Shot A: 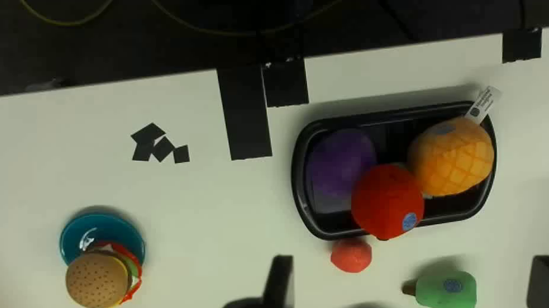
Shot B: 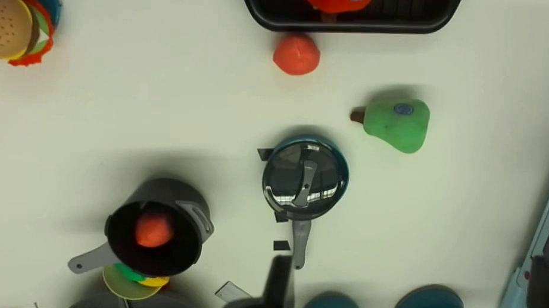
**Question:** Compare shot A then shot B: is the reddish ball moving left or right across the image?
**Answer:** left

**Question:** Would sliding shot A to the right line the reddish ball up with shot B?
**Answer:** no

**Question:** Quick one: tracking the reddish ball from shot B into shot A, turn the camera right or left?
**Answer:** right

